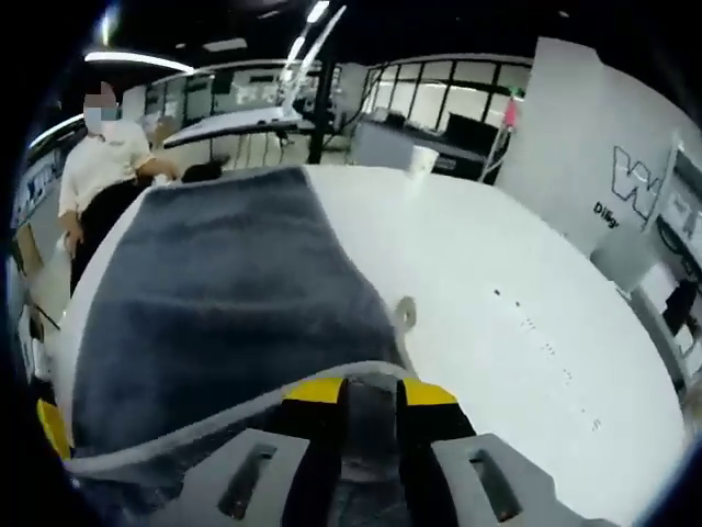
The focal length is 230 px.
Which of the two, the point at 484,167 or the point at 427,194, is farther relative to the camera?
the point at 484,167

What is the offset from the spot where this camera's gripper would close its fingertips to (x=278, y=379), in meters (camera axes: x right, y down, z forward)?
(-0.069, 0.016, 0.013)

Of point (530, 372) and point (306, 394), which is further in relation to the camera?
point (530, 372)

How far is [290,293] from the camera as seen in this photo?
0.659 ft

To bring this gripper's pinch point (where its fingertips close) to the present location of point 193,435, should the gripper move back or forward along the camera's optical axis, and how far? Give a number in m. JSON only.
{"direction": "back", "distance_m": 0.042}

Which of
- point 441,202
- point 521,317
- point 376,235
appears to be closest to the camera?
point 521,317

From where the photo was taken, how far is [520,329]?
0.704 feet

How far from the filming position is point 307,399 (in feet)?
0.266

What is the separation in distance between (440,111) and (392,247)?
4.553 meters

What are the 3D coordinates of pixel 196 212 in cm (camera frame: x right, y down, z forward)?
(-25.1, -9.3, 27.9)

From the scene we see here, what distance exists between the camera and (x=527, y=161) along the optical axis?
176.5 centimetres

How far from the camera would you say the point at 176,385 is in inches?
4.41

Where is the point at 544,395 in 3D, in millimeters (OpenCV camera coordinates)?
(174, 117, 150)

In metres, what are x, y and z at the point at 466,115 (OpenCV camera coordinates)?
(1.714, -2.619, 2.931)

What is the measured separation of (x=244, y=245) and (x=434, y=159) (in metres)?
0.512

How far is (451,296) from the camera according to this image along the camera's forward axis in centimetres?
23.8

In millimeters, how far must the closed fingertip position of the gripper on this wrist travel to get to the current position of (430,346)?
74

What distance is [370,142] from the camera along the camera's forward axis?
222.9 cm

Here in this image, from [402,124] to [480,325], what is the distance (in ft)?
9.220

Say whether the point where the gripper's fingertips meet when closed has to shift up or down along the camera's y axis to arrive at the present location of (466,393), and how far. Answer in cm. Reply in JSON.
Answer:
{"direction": "down", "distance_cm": 3.8}

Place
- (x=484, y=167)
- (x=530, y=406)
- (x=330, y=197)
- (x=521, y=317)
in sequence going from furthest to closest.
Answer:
(x=484, y=167), (x=330, y=197), (x=521, y=317), (x=530, y=406)

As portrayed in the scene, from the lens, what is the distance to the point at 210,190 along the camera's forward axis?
0.331 meters

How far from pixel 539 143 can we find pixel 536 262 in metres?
2.288

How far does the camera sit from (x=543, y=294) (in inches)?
10.87

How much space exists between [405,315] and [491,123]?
3804 mm

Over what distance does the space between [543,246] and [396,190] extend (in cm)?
37.3

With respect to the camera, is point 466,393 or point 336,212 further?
point 336,212
